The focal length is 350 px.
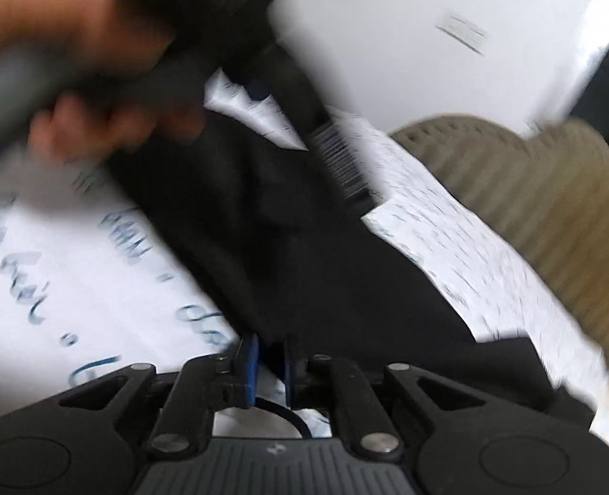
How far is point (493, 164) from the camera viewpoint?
1053 millimetres

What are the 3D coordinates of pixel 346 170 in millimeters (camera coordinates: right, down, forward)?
(20, -36, 165)

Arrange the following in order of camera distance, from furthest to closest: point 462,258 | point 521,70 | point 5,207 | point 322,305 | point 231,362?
1. point 521,70
2. point 462,258
3. point 322,305
4. point 5,207
5. point 231,362

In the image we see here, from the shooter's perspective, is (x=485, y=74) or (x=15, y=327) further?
(x=485, y=74)

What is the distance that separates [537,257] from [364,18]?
104.4 cm

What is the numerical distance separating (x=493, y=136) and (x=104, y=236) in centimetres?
118.8

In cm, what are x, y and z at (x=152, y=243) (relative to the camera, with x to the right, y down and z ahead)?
(-8.4, -0.2, 18.7)

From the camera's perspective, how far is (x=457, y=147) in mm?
1087

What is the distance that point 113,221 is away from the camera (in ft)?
0.592

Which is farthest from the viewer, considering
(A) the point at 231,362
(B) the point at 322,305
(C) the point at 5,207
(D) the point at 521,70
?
(D) the point at 521,70

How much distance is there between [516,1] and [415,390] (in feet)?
4.590

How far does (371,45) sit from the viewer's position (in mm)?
1121

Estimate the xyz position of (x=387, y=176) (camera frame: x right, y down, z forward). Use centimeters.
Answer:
(14.5, -12.3, 60.5)

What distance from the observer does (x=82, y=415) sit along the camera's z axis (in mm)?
53

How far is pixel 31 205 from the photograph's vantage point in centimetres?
15.0

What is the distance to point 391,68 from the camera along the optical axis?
3.689ft

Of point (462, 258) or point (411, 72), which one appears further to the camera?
point (411, 72)

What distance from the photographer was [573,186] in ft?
3.113

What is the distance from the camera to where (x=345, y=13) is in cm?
111.1

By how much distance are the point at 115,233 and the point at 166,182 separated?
0.059m

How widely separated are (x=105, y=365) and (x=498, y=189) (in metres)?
1.222

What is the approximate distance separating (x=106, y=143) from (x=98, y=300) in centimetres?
7.2

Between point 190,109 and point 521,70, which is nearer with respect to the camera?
point 190,109
